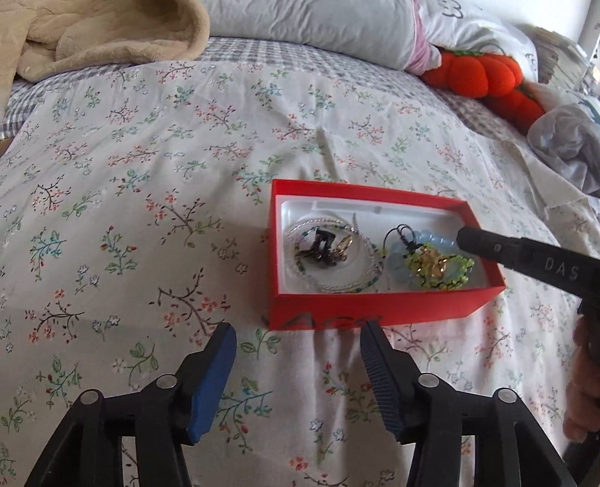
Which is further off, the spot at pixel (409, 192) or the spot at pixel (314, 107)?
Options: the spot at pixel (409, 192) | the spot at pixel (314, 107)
the spot at pixel (314, 107)
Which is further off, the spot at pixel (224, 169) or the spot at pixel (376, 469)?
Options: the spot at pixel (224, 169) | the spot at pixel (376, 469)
the spot at pixel (224, 169)
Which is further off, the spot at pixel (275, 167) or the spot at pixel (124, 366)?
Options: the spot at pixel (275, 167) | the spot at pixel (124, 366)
the spot at pixel (275, 167)
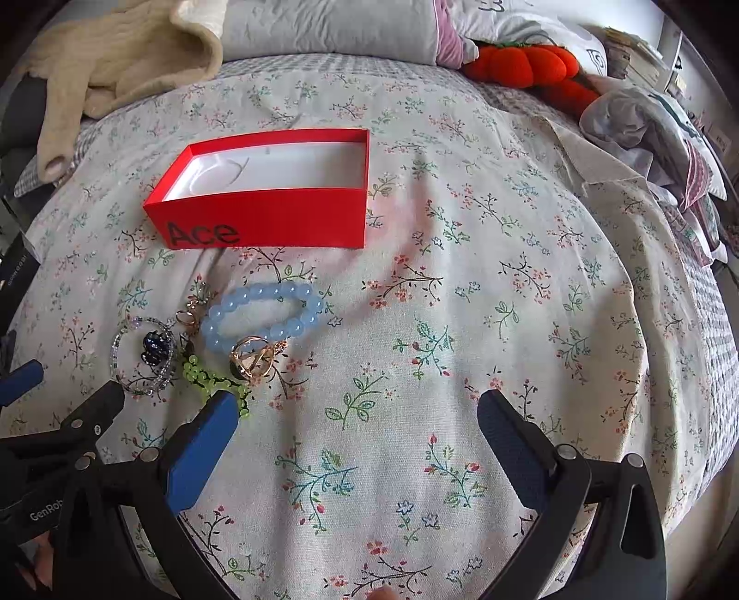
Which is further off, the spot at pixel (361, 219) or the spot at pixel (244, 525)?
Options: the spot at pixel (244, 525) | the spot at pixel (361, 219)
the spot at pixel (361, 219)
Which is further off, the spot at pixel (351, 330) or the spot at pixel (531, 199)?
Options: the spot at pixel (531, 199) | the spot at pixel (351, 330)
the spot at pixel (531, 199)
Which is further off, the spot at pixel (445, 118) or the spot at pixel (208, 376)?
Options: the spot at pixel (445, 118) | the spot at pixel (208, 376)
the spot at pixel (445, 118)
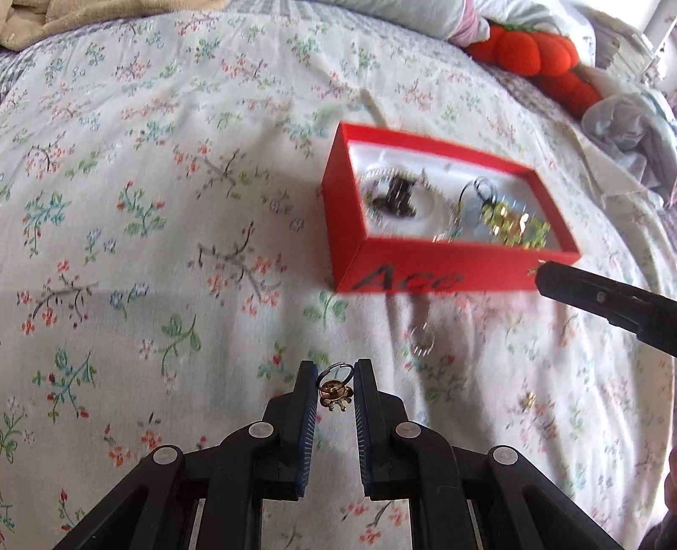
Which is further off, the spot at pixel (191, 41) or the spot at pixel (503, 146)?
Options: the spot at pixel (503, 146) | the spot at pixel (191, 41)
the spot at pixel (503, 146)
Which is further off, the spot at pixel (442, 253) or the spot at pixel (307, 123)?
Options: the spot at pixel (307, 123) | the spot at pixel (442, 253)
the spot at pixel (307, 123)
